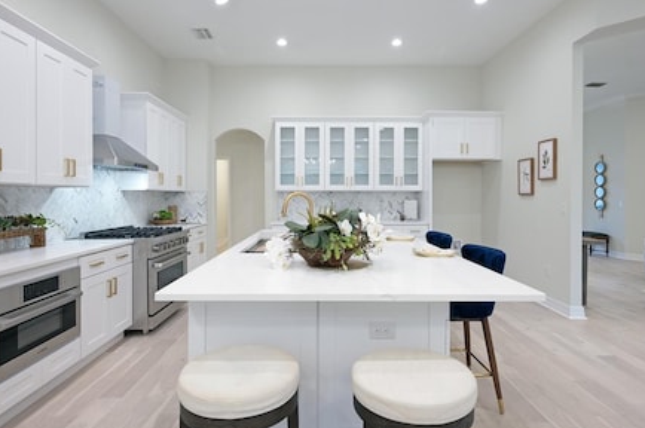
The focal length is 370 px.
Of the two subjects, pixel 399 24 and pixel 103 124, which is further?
pixel 399 24

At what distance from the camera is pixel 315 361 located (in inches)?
69.8

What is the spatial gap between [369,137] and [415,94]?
3.67 feet

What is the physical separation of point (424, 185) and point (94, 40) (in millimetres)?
4335

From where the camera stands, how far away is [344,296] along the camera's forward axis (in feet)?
4.73

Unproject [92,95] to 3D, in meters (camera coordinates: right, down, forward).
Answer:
(-2.08, -1.09, 3.46)

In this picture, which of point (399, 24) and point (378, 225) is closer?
point (378, 225)

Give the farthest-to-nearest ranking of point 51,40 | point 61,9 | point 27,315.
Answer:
point 61,9 → point 51,40 → point 27,315

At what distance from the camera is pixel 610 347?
10.3 ft

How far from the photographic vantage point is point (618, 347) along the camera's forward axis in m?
3.15

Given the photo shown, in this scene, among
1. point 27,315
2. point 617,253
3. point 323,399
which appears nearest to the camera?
point 323,399

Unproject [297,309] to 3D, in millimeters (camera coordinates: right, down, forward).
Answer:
(-106, 435, 1753)

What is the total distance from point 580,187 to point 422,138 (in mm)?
2189

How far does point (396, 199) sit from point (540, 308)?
7.93ft

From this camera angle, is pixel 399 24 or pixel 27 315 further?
pixel 399 24

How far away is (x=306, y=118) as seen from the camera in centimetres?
544

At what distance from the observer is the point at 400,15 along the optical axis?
13.3 feet

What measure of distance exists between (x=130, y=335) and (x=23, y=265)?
5.29 feet

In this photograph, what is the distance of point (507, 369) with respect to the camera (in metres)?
2.79

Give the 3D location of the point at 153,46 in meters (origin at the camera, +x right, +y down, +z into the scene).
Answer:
(-2.28, -2.29, 5.09)

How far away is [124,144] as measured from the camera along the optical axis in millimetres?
3673

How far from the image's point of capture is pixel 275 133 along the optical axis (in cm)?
549

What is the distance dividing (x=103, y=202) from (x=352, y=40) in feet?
11.6
